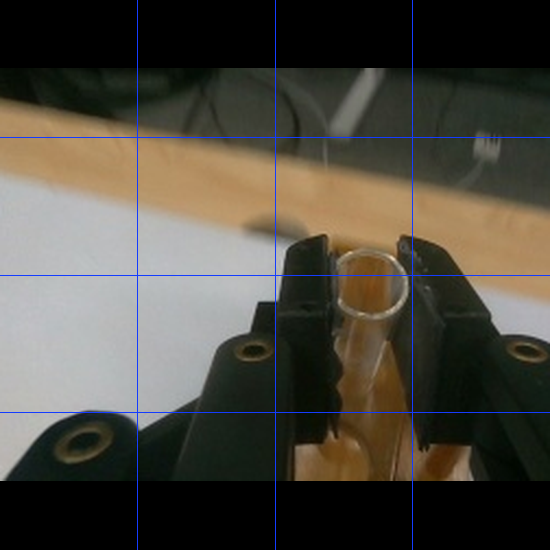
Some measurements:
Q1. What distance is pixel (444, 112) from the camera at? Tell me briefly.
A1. 1.43 m, roughly.

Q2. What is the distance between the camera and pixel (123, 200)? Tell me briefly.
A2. Somewhere near 0.35 m.

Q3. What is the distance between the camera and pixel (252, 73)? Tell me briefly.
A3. Roughly 1.65 m.

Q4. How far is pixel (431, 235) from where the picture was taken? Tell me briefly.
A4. Its depth is about 0.31 m.

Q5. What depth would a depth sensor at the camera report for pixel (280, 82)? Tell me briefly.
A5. 1.60 m or so.

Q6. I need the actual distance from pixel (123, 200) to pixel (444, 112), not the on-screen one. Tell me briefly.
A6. Close to 1.34 m.

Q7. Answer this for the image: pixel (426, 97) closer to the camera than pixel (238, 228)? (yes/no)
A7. No

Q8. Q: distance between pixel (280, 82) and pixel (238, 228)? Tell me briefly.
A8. Looks like 1.42 m.

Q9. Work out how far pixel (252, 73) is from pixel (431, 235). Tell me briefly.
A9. I'd say 1.51 m.

